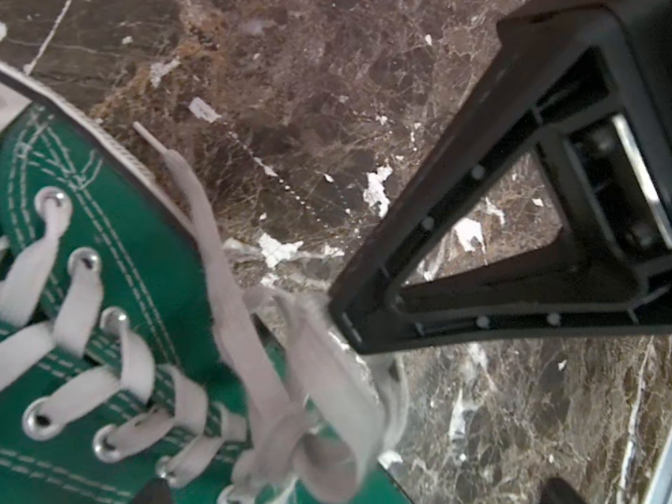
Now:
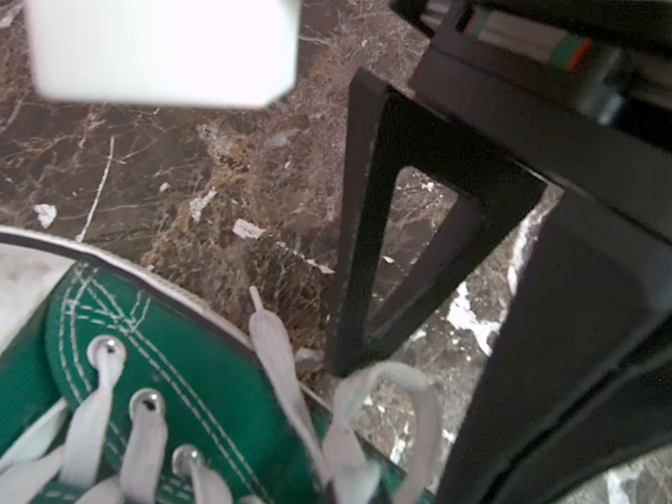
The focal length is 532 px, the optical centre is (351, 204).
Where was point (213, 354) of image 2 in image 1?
[154, 228]
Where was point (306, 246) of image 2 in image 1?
[256, 143]
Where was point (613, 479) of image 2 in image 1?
[458, 405]
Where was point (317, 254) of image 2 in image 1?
[265, 154]
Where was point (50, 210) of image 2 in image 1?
[0, 28]
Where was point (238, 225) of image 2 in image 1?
[195, 103]
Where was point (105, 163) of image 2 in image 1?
out of view
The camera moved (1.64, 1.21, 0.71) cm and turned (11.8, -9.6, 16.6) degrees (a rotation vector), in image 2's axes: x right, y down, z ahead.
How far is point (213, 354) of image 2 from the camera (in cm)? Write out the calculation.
Match in image 1: (154, 228)
Lens distortion: small, but non-square pixels can throw off triangulation
Depth by eye ~ 15.1 cm
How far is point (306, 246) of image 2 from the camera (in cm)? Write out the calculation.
Match in image 1: (256, 143)
Lens distortion: small
Corrected for the turn = (256, 143) rotated by (-11.8, 9.6, -16.6) degrees = (348, 268)
Shift in x = 348 - 306 = 42 px
Pixels from centre = 348 - 351 = -3 px
Depth = (focal length * move right - pixels from centre * move ahead) / shift = (532 * 1.64 - (-3) * 0.71) / 42 = (872.48 - (-2.13)) / 42 = 874.61 / 42 = 20.8 cm
